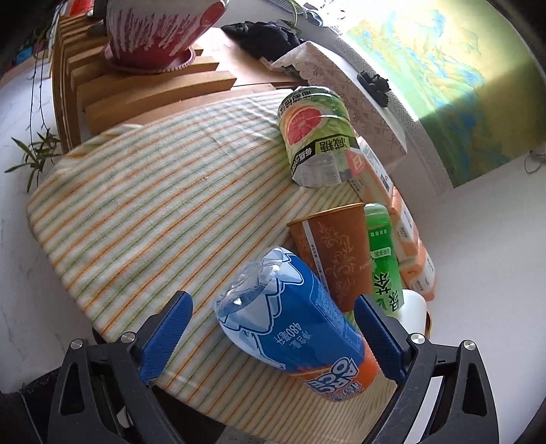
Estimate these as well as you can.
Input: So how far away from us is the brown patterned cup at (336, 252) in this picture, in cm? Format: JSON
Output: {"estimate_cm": 15.2}
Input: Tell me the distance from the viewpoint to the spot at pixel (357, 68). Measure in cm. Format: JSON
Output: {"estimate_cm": 106.7}
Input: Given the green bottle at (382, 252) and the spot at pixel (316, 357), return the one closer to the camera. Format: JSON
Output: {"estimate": "spot at pixel (316, 357)"}
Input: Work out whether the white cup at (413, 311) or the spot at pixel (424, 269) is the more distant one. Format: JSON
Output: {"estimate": "spot at pixel (424, 269)"}
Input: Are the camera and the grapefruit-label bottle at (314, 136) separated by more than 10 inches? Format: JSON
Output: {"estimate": false}
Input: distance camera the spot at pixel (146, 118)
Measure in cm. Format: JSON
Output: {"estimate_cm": 16.0}
